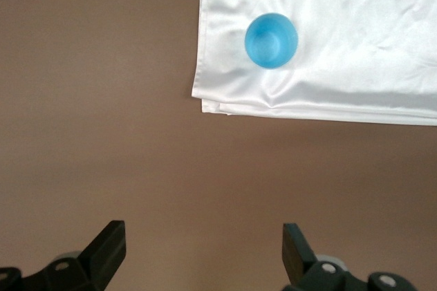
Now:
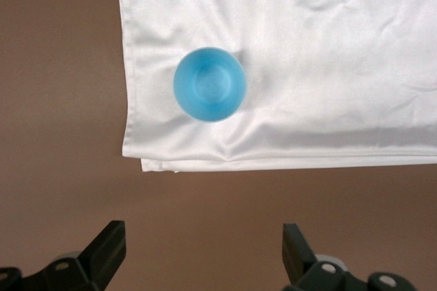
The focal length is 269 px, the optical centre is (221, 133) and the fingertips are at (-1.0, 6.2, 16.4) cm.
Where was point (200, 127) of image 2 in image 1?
[252, 79]
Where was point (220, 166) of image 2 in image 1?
[264, 112]
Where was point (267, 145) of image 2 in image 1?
[303, 98]
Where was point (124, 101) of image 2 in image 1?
[195, 55]
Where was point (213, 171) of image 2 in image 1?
[257, 116]
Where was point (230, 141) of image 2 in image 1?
[274, 92]
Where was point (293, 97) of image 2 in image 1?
[326, 62]
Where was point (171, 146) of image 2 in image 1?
[229, 91]
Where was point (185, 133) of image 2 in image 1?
[240, 83]
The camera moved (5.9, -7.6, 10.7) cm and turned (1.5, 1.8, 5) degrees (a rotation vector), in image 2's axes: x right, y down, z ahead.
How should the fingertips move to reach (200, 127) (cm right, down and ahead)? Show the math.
Same point in image 1: (252, 79)
Lens distortion: small
Corrected for the turn = (252, 79) rotated by (-1.5, -1.8, -5) degrees = (239, 84)
Disparity in y = 84 - 127 = -43 px
Pixels from centre = 84 - 133 = -49 px
Depth = (focal length × move down - pixels from centre × move ahead) / disparity = (269 × (-7.6) - (-49) × 10.7) / (-43) = (-2044.4 - (-524.3)) / (-43) = -1520.1 / (-43) = 35.4 cm
Right of the camera = (x - centre x) × depth / focal length = (200 - 221) × 35.4 / 269 = -2.8 cm
Down from the camera = (y - centre y) × depth / focal length = (127 - 133) × 35.4 / 269 = -0.8 cm
Offset = (right, down, depth) - fingertips = (-2.8, -0.8, 35.4) - (-1.0, 6.2, 16.4) = (-1.8, -7.0, 19.0) cm
Would the fingertips close on that exact spot? no
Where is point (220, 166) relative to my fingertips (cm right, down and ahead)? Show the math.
Same point in image 1: (264, 112)
Lens distortion: small
Corrected for the turn = (264, 112) rotated by (-1.5, -1.8, -5) degrees = (254, 116)
Disparity in y = 116 - 166 = -50 px
Pixels from centre = 116 - 133 = -17 px
Depth = (focal length × move down - pixels from centre × move ahead) / disparity = (269 × (-7.6) - (-17) × 10.7) / (-50) = (-2044.4 - (-181.9)) / (-50) = -1862.5 / (-50) = 37.2 cm
Right of the camera = (x - centre x) × depth / focal length = (220 - 221) × 37.2 / 269 = -0.1 cm
Down from the camera = (y - centre y) × depth / focal length = (166 - 133) × 37.2 / 269 = 4.6 cm
Offset = (right, down, depth) - fingertips = (-0.1, 4.6, 37.2) - (-1.0, 6.2, 16.4) = (0.9, -1.6, 20.8) cm
Would the fingertips close on that exact spot? no
